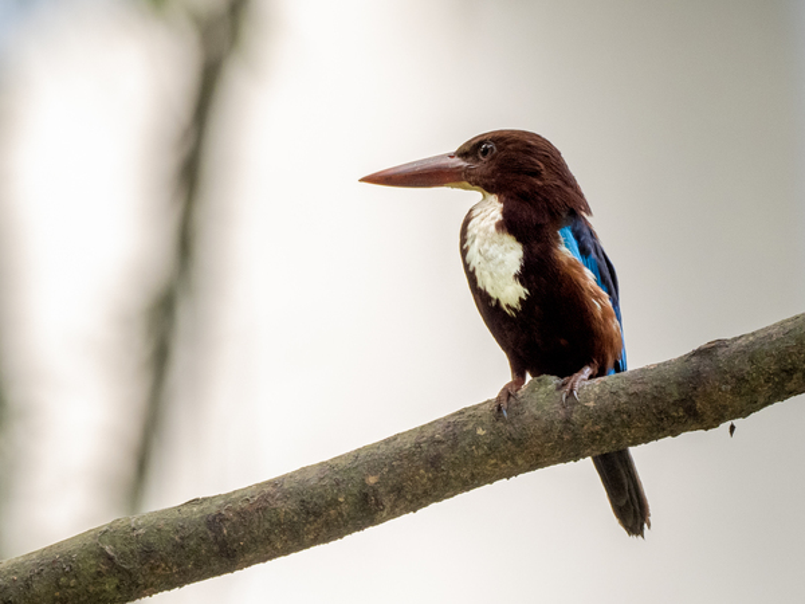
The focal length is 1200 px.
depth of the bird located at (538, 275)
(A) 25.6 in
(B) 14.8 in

A

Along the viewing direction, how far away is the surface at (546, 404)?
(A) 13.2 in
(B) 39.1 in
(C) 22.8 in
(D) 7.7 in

C

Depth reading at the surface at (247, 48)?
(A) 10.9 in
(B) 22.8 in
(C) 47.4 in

B

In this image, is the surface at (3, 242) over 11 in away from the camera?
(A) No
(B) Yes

B

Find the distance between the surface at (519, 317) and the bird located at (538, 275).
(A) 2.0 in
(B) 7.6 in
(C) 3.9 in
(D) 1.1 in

D

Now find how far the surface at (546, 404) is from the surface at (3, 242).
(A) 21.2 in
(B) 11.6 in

B

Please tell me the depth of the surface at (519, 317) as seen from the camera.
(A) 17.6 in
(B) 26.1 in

B

